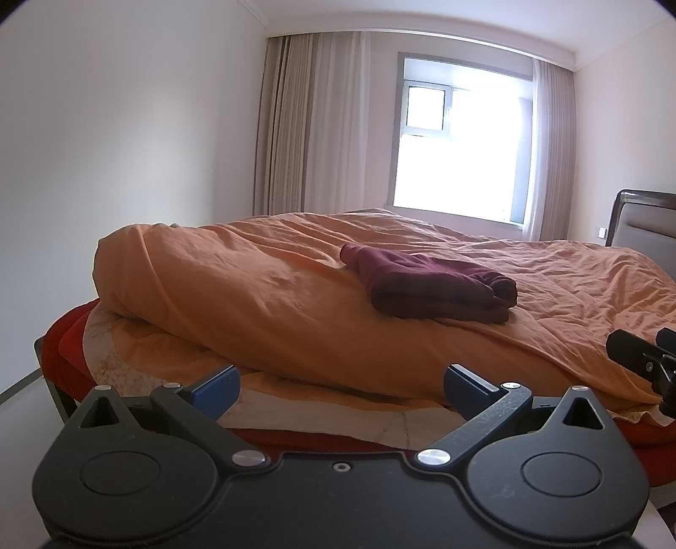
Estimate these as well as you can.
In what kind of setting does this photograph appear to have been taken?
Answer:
A bedroom, facing a bed
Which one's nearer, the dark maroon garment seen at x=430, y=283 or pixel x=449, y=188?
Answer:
dark maroon garment seen at x=430, y=283
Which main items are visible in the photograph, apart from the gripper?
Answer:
Orange duvet, folded maroon cloth, curtains, window, headboard
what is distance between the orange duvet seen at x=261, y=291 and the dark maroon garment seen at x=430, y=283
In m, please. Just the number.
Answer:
0.23
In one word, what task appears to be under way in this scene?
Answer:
Folding
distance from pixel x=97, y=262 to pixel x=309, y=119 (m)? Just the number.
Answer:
2.87
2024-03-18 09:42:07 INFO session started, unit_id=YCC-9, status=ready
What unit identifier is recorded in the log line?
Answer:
YCC-9
